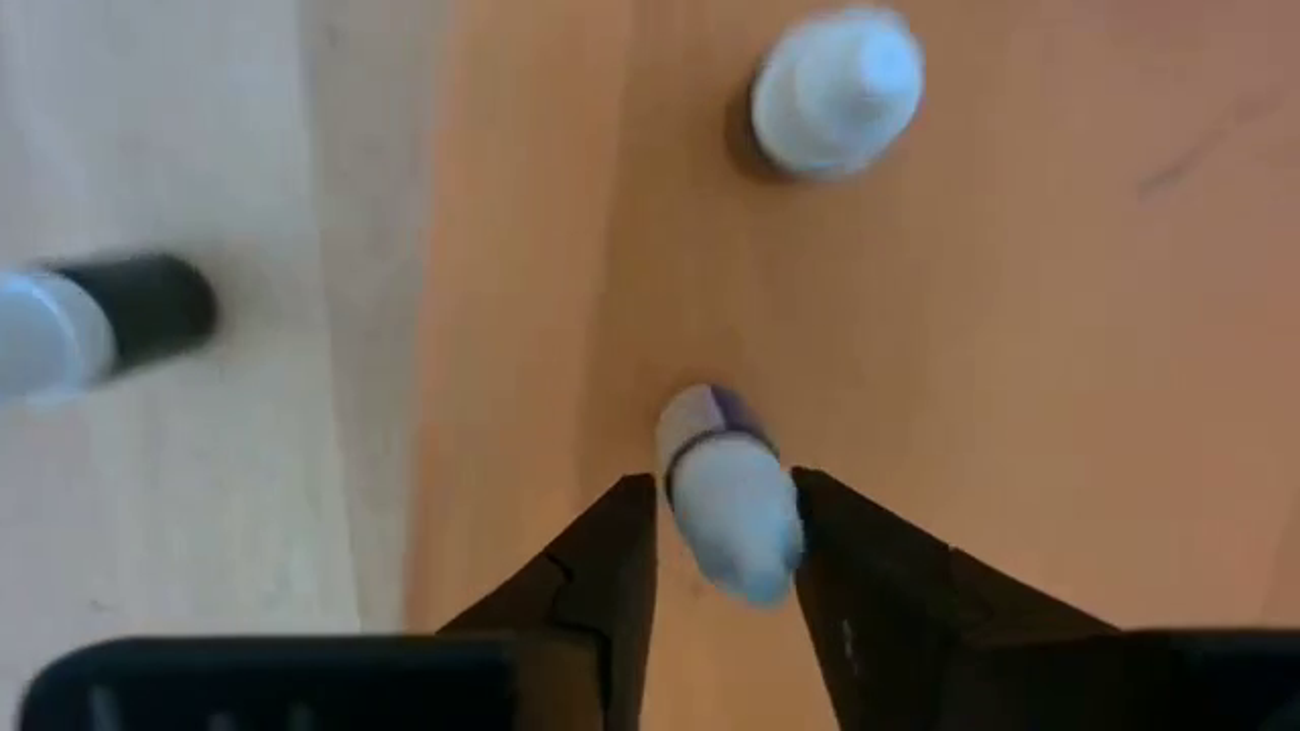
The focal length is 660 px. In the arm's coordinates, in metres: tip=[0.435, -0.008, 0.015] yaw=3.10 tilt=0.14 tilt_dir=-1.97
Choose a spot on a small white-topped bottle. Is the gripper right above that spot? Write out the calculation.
Small white-topped bottle: pixel (726, 494)
Spot straight below the gripper: (716, 487)
Offset right in the image ~ -0.001 m
Offset up in the image ~ 0.006 m
Image right, in the arm's axes = (cos(yaw), sin(yaw)) = (cos(3.10), sin(3.10)) = (-0.999, 0.042)
Image up, in the arm's axes = (-sin(yaw), cos(yaw)) = (-0.042, -0.999)
Move = offset right * image right + offset up * image up = -0.001 * (-0.999, 0.042) + 0.006 * (-0.042, -0.999) = (0.001, -0.006) m
Goal = tip + move = (0.435, -0.008) + (0.001, -0.006) = (0.436, -0.014) m
Distance to move = sqrt(0.001**2 + (-0.006)**2) = 0.006 m
Lined up (within 0.02 m)? 0.006 < 0.02, so yes
